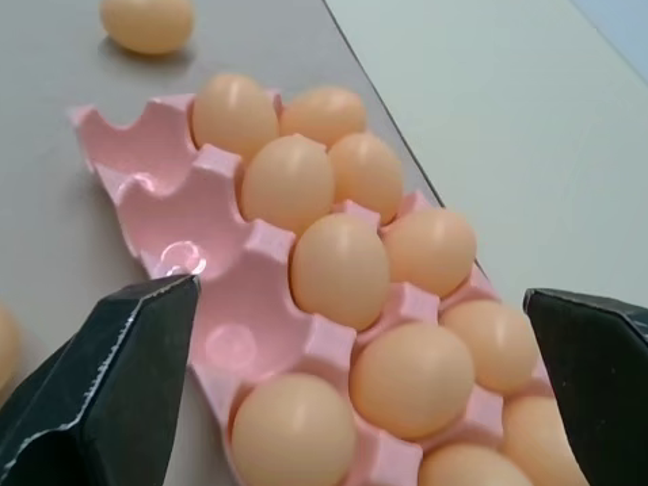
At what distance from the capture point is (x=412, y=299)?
8.31 inches

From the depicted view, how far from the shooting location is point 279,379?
163 millimetres

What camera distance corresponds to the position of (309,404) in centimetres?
15.7

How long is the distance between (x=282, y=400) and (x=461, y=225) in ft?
0.386

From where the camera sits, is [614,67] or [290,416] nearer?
[290,416]

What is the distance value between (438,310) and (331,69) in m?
0.202

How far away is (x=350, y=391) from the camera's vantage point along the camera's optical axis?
18.5 cm

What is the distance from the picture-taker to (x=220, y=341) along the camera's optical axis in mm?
190

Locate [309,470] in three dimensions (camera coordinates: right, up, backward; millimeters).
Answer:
(-4, -65, -150)

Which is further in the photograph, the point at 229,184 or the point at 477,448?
the point at 229,184

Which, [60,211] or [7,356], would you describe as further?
[60,211]

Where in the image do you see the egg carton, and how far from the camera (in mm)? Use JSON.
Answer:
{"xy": [162, 233], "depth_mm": 211}

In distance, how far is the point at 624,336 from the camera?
0.235ft

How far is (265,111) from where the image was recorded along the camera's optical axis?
244mm

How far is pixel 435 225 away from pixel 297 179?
0.062 m

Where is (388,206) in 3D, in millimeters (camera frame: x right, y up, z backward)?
(29, 17, -244)

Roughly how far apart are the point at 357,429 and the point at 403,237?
0.085m

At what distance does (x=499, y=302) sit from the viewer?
23.3 centimetres
